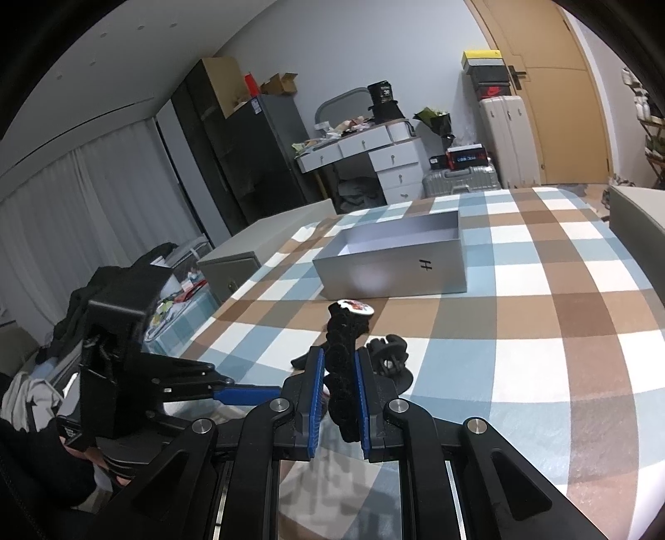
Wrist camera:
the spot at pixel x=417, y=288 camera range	284 mm
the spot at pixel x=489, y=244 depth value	321 mm
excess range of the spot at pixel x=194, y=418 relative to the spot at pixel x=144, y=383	99 mm
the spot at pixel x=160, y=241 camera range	2728 mm
